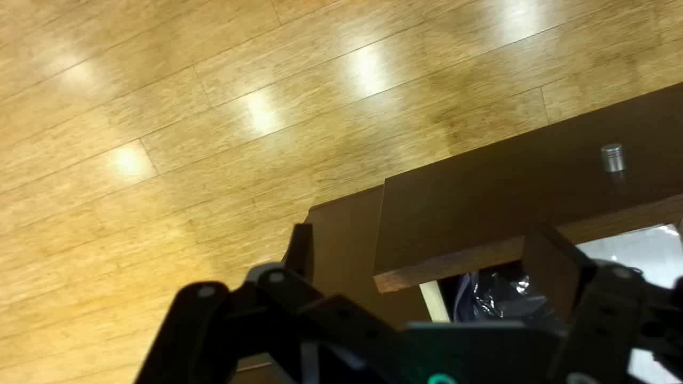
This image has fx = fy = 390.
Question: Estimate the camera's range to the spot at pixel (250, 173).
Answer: 1.31 m or so.

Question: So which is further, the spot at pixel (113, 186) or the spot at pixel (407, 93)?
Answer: That would be the spot at pixel (113, 186).

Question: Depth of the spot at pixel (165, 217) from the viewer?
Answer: Somewhere near 1.39 m.

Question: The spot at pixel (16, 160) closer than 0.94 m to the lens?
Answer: No

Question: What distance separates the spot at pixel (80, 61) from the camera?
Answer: Roughly 1.24 m.

